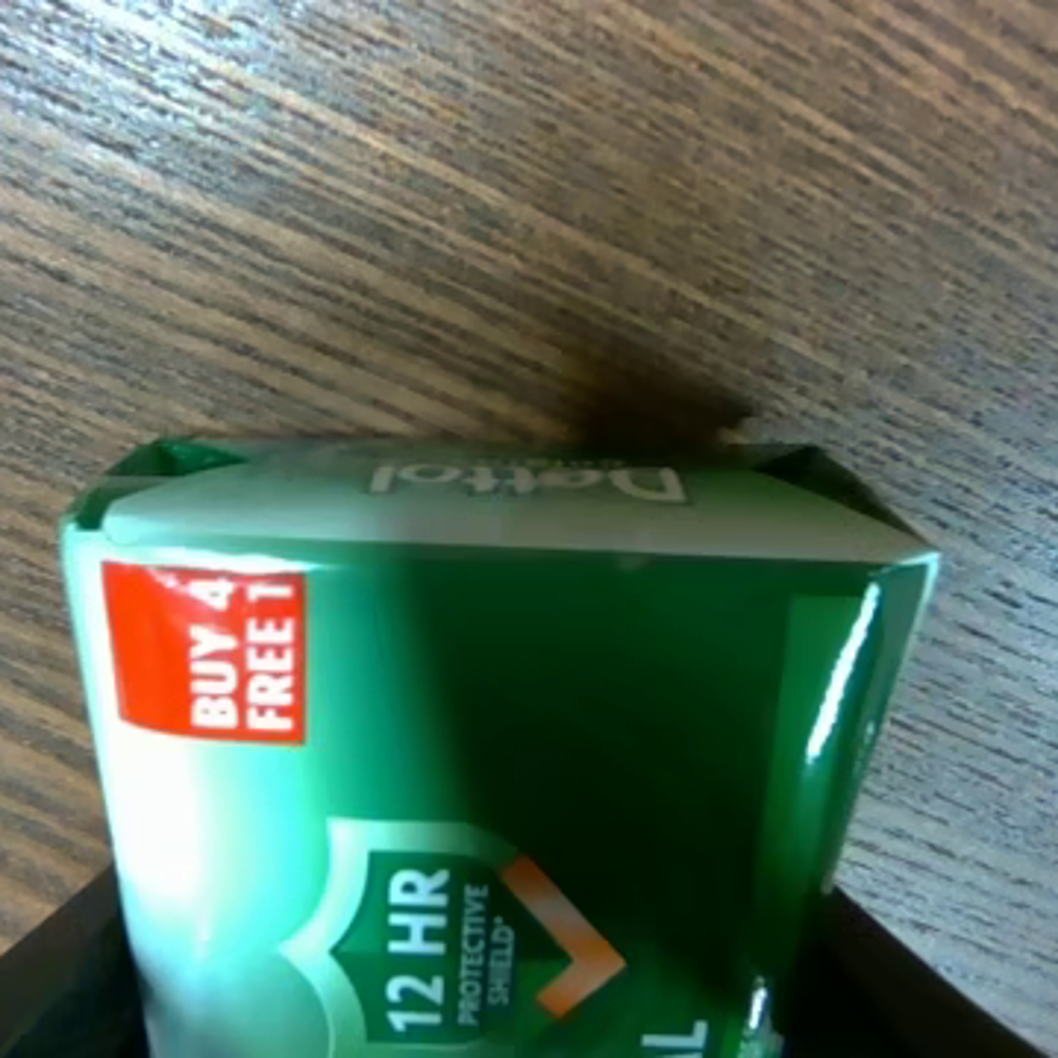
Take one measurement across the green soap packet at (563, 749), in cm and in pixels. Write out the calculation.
Physical size ≈ 5.0 cm
Endpoints: (98, 749), (868, 749)
Size in the image = 868 - 98 = 770 px
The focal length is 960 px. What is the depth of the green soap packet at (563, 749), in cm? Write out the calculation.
Depth = focal length · physical size / size in the image = 960 · 5.0 / 770 = 6.2 cm
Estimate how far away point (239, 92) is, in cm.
7.3
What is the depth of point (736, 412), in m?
0.083
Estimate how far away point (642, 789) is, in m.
0.061
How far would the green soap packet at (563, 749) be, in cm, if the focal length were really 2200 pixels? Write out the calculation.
Depth = focal length · physical size / size in the image = 2200 · 5.0 / 770 = 14.3 cm
